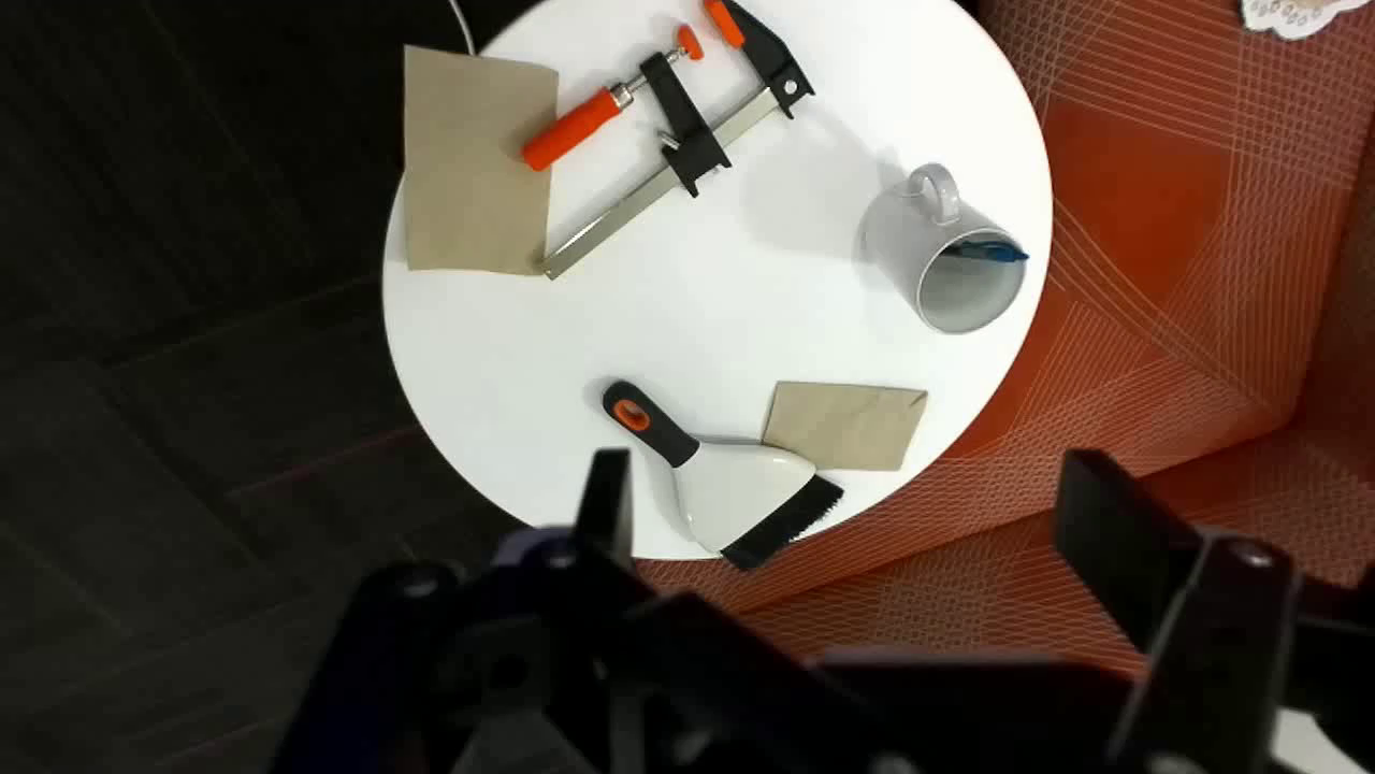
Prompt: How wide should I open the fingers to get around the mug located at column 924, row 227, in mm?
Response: 81 millimeters

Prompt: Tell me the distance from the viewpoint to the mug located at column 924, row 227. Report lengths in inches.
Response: 23.4 inches

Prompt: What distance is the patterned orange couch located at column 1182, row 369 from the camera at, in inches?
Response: 49.3 inches

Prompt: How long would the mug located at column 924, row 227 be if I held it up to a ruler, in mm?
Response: 137 millimeters

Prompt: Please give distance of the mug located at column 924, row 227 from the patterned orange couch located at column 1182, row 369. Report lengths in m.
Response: 0.895 meters

